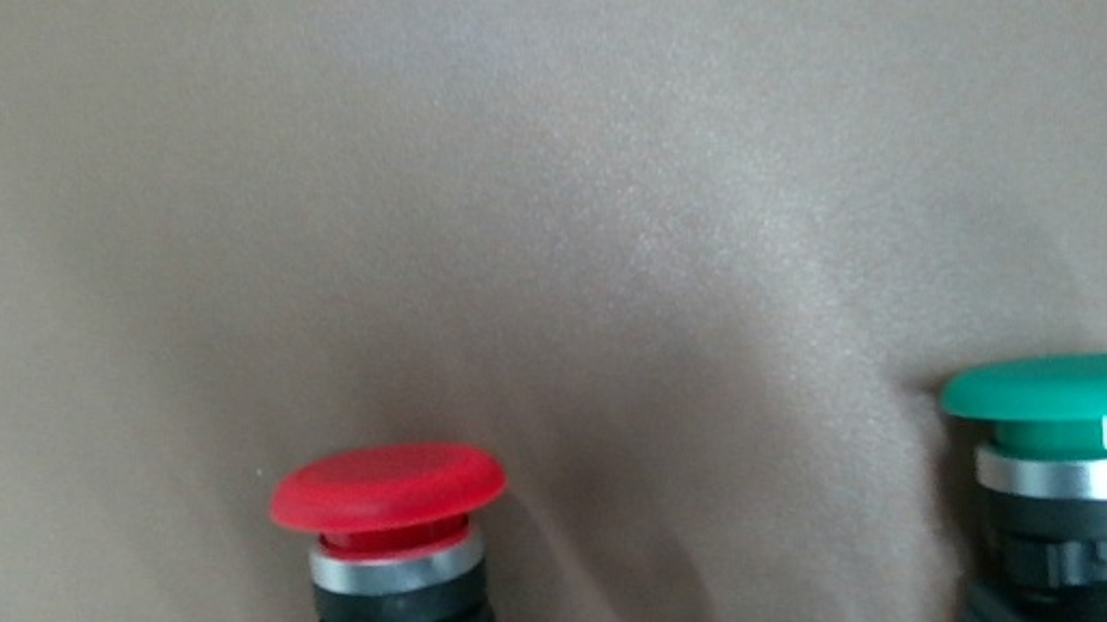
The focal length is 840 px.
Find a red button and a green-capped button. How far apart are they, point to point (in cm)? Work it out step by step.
Red button: at (378, 502), depth ≈ 12.7 cm
Green-capped button: at (1069, 404), depth ≈ 11.7 cm
Difference in the image plane ≈ 10.0 cm
Depth difference = 12.7 - 11.7 = 1.0 cm
Straight-line distance = sqrt(difference in the image plane^2 + depth difference^2) = sqrt(10.0^2 + 1.0^2) = 10.0 cm
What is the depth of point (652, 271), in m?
0.149
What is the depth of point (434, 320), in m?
0.154
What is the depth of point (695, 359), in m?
0.151
